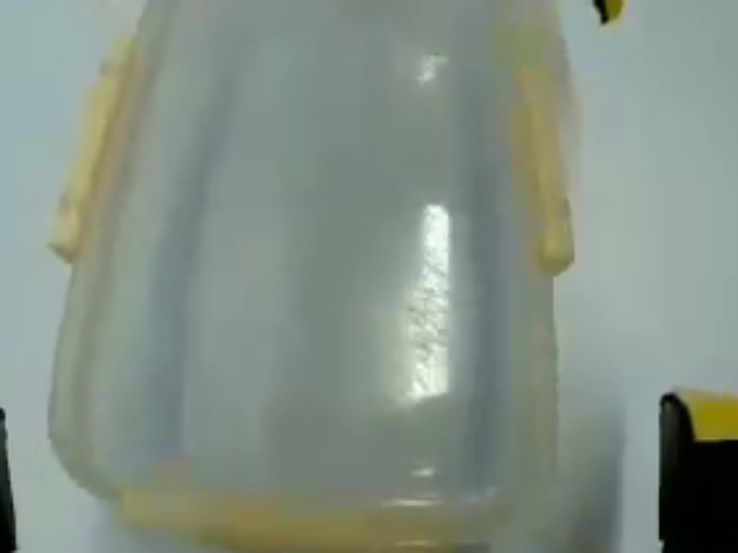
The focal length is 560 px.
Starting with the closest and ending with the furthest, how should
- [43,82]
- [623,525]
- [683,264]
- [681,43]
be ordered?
[623,525] < [683,264] < [681,43] < [43,82]

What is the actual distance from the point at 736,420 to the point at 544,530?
0.092 m

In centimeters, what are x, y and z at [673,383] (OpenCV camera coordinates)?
(10.4, 4.2, 17.1)

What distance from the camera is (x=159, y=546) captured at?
16.9cm

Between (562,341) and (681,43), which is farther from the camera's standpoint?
(681,43)

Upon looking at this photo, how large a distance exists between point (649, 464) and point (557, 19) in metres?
0.183

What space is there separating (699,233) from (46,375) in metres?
0.251

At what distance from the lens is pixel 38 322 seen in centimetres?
19.5

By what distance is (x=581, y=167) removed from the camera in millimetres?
195

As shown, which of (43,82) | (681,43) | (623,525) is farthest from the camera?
(43,82)

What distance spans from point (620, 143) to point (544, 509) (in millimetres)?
136

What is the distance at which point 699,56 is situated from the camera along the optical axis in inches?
8.05

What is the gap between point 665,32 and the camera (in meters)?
0.209

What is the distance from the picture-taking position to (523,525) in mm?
164

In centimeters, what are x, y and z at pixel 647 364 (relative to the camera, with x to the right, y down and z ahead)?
(9.4, 3.4, 17.4)

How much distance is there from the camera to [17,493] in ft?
0.576

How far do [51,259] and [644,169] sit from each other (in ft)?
0.775

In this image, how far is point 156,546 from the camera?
0.169 metres

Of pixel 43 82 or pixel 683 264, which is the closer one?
pixel 683 264

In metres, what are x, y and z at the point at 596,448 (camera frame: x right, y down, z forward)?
(0.074, 0.060, 0.168)

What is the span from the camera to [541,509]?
16.4 centimetres

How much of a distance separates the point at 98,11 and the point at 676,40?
0.284 meters
